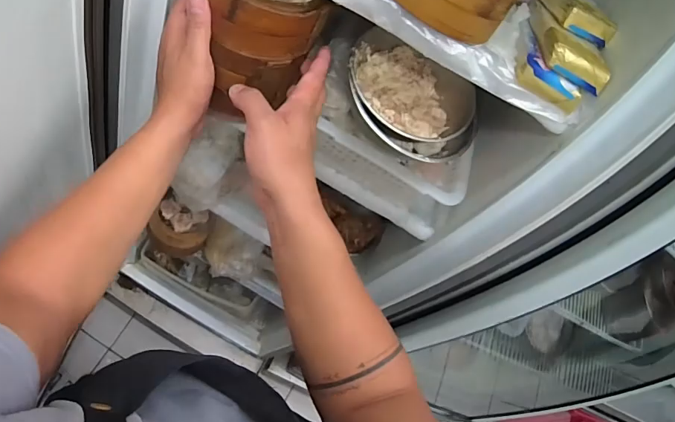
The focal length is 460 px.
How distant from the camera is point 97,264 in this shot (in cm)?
36.6

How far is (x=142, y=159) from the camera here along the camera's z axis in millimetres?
393

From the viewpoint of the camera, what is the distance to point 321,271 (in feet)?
1.313

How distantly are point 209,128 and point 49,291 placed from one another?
37.8 centimetres

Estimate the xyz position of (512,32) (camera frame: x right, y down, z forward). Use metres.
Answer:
(0.190, -0.168, 0.424)

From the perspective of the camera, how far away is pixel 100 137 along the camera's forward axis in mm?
589

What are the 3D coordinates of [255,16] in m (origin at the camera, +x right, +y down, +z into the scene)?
(-0.070, -0.174, 0.381)

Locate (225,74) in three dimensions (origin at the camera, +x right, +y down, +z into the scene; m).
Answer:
(-0.116, -0.143, 0.455)

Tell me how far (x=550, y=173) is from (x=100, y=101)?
54.9 cm

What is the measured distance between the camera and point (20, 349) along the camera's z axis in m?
0.237

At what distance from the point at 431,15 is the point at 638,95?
20.4cm

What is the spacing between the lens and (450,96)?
0.533 m

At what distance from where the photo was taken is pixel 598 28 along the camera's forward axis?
37.6cm

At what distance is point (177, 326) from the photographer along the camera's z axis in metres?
1.332

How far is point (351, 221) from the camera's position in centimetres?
79.0

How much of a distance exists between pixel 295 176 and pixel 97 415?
0.798 ft
